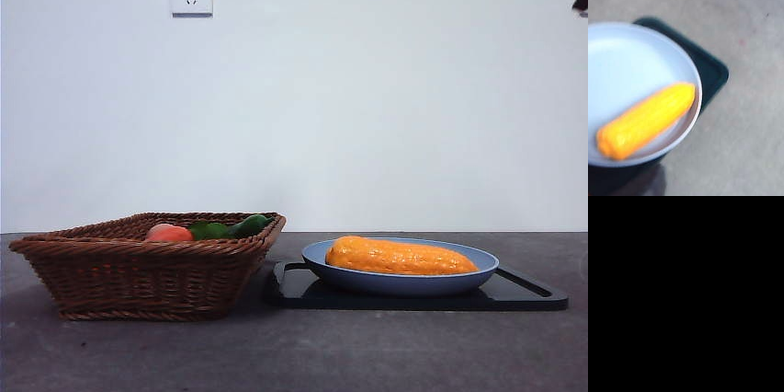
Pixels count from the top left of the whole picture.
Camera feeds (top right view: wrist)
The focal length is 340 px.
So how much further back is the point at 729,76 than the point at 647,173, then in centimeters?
39.2
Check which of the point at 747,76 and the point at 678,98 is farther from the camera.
point at 747,76
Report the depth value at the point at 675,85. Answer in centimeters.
45.2
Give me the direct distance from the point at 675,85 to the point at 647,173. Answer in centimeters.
33.9
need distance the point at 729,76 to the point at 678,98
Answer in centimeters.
11.0
